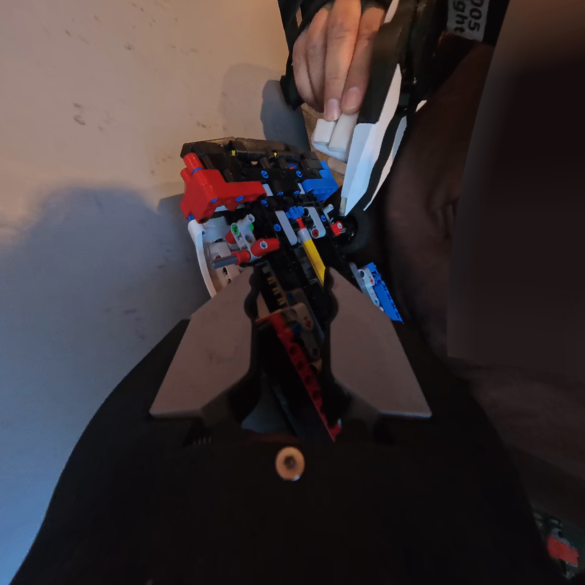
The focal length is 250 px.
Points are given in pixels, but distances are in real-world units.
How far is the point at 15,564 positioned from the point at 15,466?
0.034 metres

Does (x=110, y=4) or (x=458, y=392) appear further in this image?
(x=110, y=4)

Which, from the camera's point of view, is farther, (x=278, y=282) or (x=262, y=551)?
(x=278, y=282)

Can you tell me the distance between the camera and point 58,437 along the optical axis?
0.104 metres

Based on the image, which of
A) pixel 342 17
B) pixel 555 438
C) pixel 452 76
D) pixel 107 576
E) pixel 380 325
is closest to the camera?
pixel 107 576

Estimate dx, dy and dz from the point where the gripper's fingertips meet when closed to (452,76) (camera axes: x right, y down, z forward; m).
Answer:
(0.174, -0.219, 0.114)

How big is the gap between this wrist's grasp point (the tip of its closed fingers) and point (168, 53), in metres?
0.186

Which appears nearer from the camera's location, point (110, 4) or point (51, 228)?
point (51, 228)

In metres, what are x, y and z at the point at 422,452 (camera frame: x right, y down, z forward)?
(0.029, 0.036, 0.055)

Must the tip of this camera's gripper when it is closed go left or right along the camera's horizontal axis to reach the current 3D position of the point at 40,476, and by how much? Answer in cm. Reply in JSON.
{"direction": "left", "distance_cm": 10.1}

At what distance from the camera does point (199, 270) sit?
162 mm

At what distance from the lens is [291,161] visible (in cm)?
17.2

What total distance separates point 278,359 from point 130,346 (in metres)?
0.078

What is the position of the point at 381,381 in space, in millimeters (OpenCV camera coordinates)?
(26, 26, 71)

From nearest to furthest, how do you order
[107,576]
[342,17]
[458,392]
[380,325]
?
[107,576] < [458,392] < [380,325] < [342,17]

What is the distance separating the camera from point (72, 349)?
11.3 centimetres

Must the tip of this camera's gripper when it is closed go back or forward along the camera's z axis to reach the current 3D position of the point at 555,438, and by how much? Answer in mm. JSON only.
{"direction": "forward", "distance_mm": 53}

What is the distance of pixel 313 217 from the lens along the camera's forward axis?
0.165 m

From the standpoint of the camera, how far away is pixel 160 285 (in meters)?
0.144

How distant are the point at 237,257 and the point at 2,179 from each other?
0.106 metres

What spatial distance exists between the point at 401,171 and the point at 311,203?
188 mm

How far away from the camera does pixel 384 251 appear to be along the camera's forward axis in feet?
1.030

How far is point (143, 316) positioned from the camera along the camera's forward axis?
135 millimetres

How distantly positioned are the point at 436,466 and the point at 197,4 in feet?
1.119

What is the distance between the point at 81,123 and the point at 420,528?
0.211 metres

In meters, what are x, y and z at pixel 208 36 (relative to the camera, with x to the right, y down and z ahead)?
(-0.071, -0.219, 0.210)

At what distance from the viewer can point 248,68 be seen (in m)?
0.237
